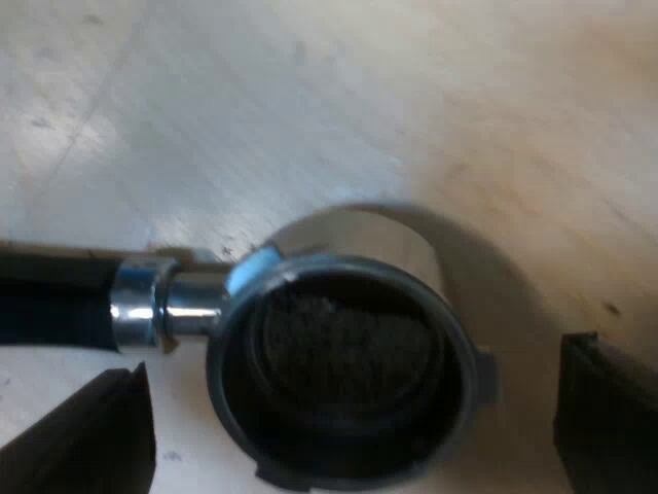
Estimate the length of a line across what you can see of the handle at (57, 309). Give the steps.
Real span ~ 2.3 cm
Endpoints: (56, 343), (60, 257)
Span in pixels = sqrt((60 - 56)**2 + (343 - 257)**2) = 86 px
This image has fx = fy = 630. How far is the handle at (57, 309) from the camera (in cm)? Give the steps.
Depth = focal length * real span / span in pixels = 630 * 2.3 / 86 = 16.8 cm
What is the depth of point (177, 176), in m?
0.18
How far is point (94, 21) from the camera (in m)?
0.17
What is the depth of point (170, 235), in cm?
17.8
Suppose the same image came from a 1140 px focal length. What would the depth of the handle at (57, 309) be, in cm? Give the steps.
Depth = focal length * real span / span in pixels = 1140 * 2.3 / 86 = 30.5 cm
